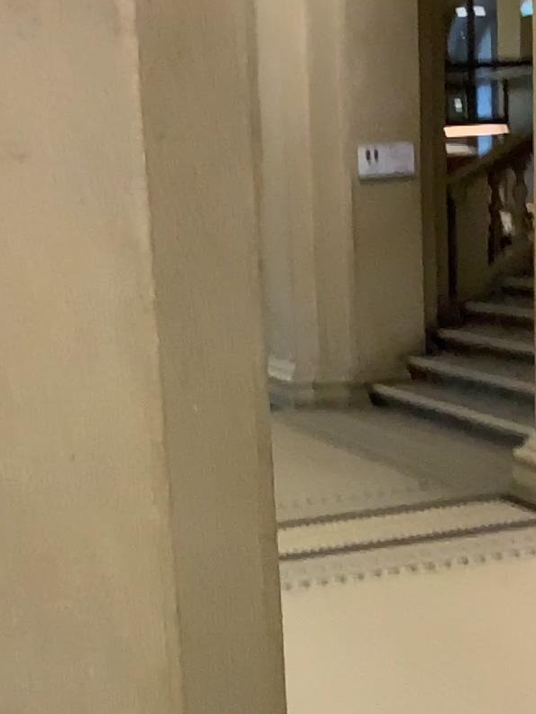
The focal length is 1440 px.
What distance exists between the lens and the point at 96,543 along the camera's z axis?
1.67 meters

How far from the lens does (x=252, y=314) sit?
187 centimetres

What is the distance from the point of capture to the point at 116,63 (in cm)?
163

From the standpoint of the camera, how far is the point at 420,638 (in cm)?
491

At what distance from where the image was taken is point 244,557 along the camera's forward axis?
1.88 meters

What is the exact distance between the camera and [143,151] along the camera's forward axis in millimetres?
1774

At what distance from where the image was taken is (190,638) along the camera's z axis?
184 cm

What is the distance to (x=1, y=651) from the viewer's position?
65.2 inches

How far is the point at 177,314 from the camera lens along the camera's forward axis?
185 centimetres
